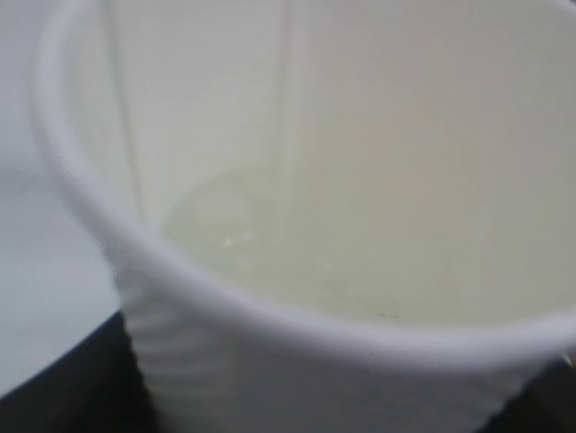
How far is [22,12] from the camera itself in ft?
1.549

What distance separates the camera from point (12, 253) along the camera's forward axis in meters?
0.253

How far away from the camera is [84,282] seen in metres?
0.247

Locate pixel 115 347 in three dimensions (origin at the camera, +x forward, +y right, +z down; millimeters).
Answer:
(85, -26, 20)

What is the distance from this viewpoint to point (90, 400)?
0.076 m

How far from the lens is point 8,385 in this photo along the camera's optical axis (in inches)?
7.96

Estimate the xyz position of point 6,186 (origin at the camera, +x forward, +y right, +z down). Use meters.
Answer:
(0.290, -0.149, -0.016)

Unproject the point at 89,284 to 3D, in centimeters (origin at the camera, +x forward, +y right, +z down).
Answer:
(24.8, -8.9, 3.0)

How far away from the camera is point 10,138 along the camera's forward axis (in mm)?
325

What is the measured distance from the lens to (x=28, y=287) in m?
0.240

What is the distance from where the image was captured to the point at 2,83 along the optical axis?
0.374 metres

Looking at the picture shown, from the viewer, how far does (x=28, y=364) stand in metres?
0.210
